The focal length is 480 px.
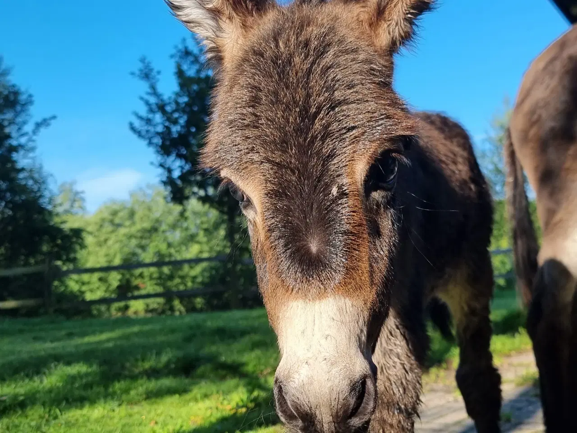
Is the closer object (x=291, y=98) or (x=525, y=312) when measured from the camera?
(x=291, y=98)

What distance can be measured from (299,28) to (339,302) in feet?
4.48

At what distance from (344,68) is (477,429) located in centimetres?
340

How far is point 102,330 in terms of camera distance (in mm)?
9172

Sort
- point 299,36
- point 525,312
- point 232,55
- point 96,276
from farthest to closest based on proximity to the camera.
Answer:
point 96,276, point 525,312, point 232,55, point 299,36

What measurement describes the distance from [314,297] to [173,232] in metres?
24.9

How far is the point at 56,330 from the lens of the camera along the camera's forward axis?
30.7 ft

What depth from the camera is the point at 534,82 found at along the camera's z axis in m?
3.39

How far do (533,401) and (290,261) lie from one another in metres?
4.34

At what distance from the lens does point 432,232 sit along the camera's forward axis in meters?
3.62

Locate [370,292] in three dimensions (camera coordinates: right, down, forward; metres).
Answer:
(0.33, 0.31, 1.92)

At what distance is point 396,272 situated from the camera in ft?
8.46

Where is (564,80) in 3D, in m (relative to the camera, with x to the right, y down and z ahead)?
(1.79, -0.89, 3.11)

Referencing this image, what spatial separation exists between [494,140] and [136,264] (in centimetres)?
2385

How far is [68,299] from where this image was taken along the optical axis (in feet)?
52.6

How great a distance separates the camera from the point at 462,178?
4574mm

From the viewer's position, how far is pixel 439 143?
4684mm

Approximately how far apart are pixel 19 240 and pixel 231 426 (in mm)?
16013

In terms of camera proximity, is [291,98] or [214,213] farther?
[214,213]

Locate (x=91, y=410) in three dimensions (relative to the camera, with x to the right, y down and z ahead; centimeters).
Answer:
(-180, 177, 436)

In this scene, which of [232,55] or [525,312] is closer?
[232,55]

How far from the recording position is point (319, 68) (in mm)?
2123

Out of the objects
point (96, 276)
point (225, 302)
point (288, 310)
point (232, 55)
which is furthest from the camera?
point (96, 276)
